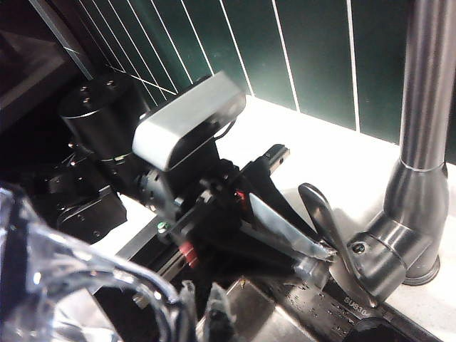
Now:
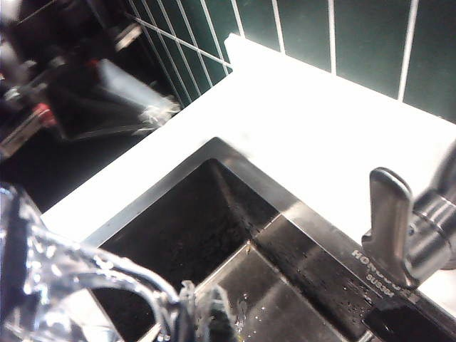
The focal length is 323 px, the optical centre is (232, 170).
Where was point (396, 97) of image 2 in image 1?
[354, 129]
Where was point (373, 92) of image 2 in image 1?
[334, 125]
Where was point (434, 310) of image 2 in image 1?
[408, 326]
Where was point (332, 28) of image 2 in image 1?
[290, 74]
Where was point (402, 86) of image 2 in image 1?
[357, 119]
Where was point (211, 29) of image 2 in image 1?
[189, 79]
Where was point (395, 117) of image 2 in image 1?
[356, 147]
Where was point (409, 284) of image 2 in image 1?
[372, 303]
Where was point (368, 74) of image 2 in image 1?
[327, 111]
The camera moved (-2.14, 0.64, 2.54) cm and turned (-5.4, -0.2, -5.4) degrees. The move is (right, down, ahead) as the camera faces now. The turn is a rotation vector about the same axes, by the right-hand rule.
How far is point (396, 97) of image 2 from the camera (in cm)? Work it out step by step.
Match in image 1: (354, 129)
Lens distortion: small
Corrected for the turn = (354, 129) rotated by (5.4, 0.2, 5.4) degrees = (362, 110)
Shift in x = 362 − 396 = -34 px
Pixels from centre = 362 − 232 = 130 px
Depth = (focal length × move right − pixels from centre × move ahead) / shift = (323 × (-2.14) − 130 × 2.54) / (-34) = (-691.22 − 330.2) / (-34) = -1021.42 / (-34) = 30.0 cm
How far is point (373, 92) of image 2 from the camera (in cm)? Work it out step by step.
Match in image 1: (334, 125)
Lens distortion: small
Corrected for the turn = (334, 125) rotated by (5.4, 0.2, 5.4) degrees = (342, 104)
Shift in x = 342 − 373 = -31 px
Pixels from centre = 342 − 232 = 110 px
Depth = (focal length × move right − pixels from centre × move ahead) / shift = (323 × (-2.14) − 110 × 2.54) / (-31) = (-691.22 − 279.4) / (-31) = -970.62 / (-31) = 31.3 cm
